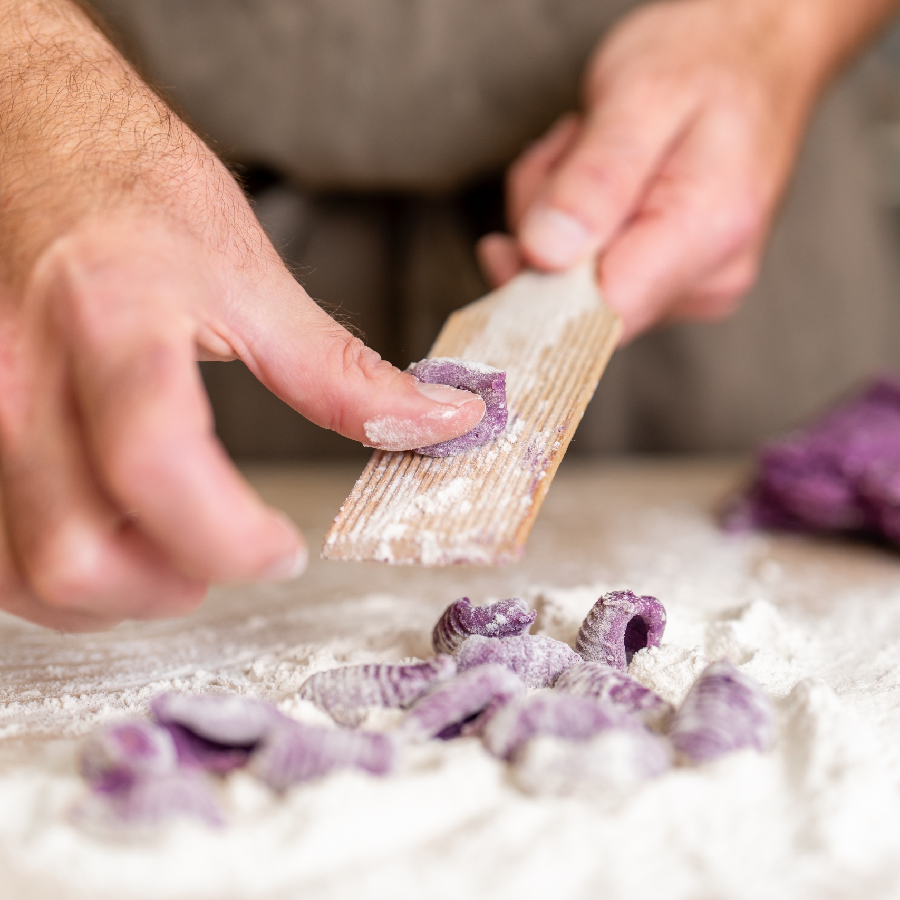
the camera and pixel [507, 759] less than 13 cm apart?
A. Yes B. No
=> B. No
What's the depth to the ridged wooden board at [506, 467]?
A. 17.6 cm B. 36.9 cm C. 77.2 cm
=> B. 36.9 cm
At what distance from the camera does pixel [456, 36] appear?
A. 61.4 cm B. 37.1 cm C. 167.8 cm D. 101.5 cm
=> A. 61.4 cm
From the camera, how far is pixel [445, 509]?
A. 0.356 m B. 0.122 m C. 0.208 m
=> A. 0.356 m
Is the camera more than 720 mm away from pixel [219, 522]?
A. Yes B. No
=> B. No
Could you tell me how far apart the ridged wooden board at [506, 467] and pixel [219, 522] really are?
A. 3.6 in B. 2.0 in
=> A. 3.6 in
